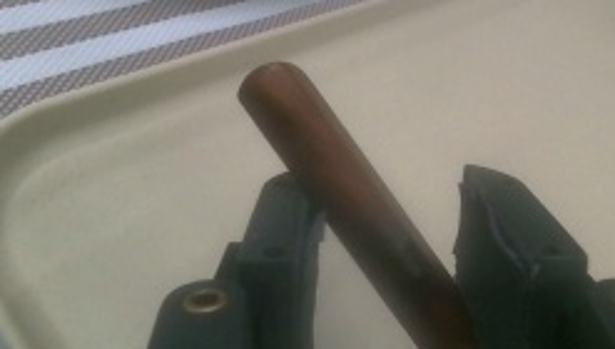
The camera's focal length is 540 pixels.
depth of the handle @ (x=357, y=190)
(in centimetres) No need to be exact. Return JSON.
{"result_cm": 9}
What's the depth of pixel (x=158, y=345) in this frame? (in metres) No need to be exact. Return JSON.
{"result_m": 0.06}
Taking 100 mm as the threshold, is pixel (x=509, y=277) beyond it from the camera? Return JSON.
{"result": false}
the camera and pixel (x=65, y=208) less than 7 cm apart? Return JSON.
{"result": false}
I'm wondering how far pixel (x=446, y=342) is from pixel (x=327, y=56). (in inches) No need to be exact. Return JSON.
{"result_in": 5}
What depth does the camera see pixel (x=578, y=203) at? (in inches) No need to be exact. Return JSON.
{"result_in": 7}
